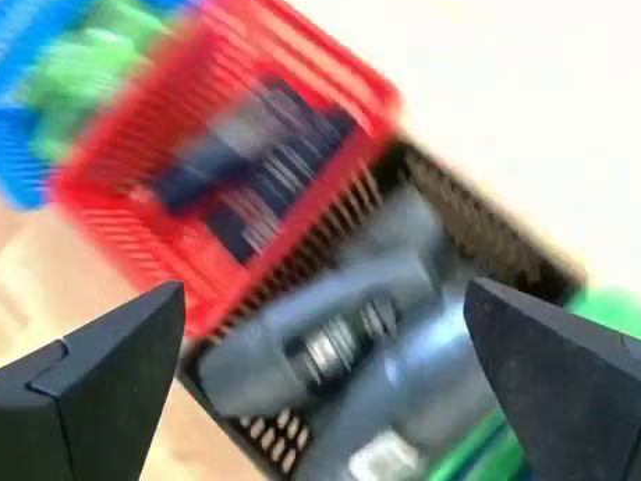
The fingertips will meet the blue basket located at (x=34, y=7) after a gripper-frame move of 162 mm to the left, 85 mm up and 193 mm forward.
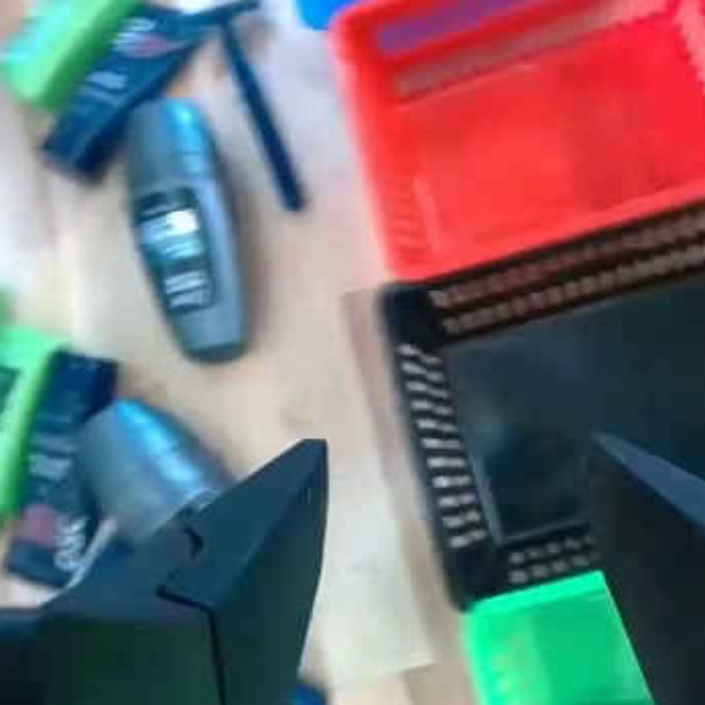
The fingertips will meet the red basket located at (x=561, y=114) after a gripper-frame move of 55 mm to the right, 57 mm up and 213 mm forward.
